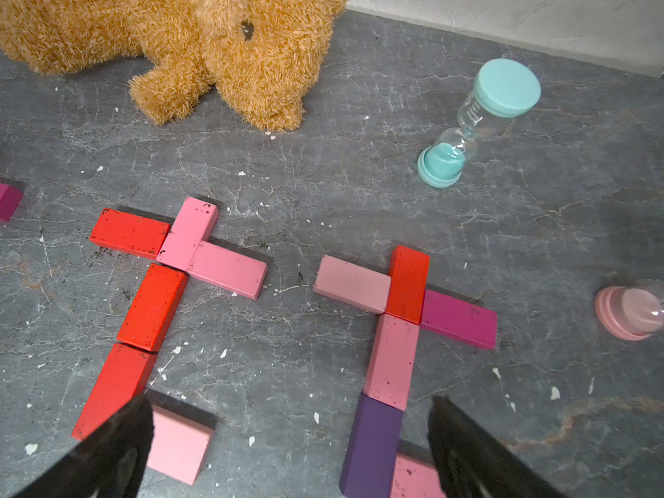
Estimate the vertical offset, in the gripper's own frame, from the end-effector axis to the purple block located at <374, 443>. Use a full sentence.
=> The TCP, moving up or down in the gripper's frame to center on the purple block located at <374, 443>, needs to go 11.4 centimetres down.
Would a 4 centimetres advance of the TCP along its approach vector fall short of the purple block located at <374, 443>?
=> yes
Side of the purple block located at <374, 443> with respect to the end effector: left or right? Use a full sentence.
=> Aligning the TCP with the purple block located at <374, 443> requires a shift to the right.
